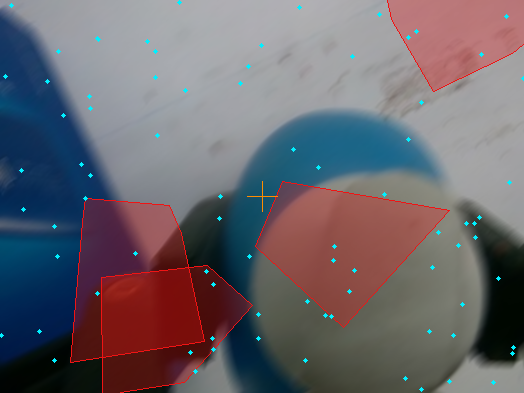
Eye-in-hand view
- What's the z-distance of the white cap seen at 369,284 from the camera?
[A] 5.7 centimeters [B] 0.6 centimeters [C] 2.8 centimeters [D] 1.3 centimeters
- A
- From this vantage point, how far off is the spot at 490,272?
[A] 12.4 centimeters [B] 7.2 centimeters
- B
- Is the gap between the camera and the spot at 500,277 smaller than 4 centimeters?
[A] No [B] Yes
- A
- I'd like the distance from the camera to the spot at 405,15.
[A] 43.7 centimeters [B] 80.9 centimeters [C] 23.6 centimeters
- C
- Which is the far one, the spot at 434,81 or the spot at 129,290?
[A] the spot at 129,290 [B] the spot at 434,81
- B
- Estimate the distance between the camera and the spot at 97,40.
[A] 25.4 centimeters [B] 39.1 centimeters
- A
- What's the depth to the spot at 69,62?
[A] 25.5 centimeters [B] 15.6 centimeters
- A
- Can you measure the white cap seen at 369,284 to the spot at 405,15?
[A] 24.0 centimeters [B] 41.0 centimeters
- A
